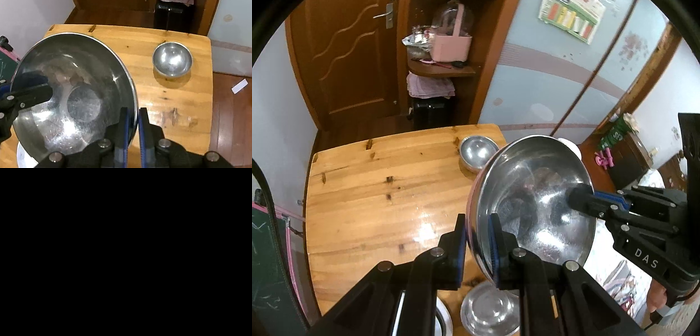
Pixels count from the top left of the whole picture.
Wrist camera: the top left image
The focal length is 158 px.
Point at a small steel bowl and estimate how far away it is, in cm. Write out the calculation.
Position in the image: (172, 60)
Endpoints: (152, 60), (192, 60)
Apparent size = 192 − 152 = 40 px
Real size ≈ 10.7 cm
Depth = focal length × real size ÷ apparent size = 158 × 10.7 ÷ 40 = 42.3 cm
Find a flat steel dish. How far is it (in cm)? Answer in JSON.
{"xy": [25, 159], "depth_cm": 32.7}
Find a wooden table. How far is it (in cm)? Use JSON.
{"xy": [184, 107], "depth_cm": 38.5}
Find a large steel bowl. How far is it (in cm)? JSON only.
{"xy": [75, 94], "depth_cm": 14.8}
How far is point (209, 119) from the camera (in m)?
0.36
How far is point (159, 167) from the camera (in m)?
0.06
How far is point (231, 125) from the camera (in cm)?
90.3
